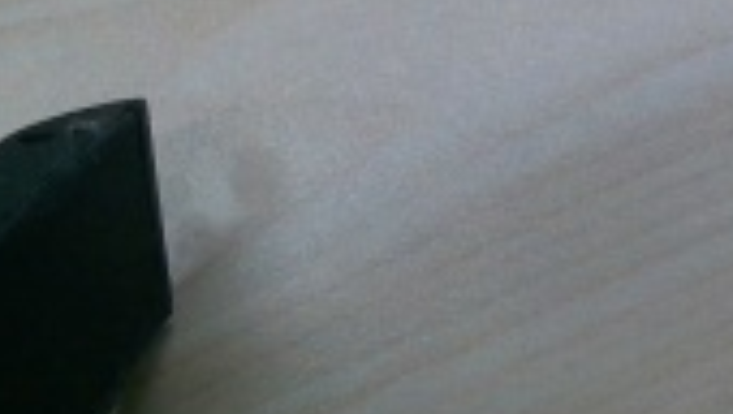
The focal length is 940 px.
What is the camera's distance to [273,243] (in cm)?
10.5

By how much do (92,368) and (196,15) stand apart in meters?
0.051

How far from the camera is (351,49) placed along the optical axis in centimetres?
11.2

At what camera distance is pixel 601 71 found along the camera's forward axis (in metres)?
0.106

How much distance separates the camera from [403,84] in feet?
0.358

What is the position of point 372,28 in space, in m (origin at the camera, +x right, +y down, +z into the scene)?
(0.001, -0.022, 0.112)

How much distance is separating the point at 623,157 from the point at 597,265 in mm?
13

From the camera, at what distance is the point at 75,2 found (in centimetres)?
12.0

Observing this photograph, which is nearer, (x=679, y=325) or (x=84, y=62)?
(x=679, y=325)

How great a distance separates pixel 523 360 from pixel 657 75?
0.119 ft

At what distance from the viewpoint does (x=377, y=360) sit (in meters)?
0.099

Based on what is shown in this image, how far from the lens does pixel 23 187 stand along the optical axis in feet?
0.244

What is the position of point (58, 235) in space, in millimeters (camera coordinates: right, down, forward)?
(-23, 2, 76)

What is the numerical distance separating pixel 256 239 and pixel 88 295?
28 millimetres

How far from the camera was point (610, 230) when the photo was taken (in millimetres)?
99

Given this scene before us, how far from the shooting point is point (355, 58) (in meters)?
0.111

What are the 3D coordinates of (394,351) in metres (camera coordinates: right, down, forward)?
(0.003, 0.014, 0.098)
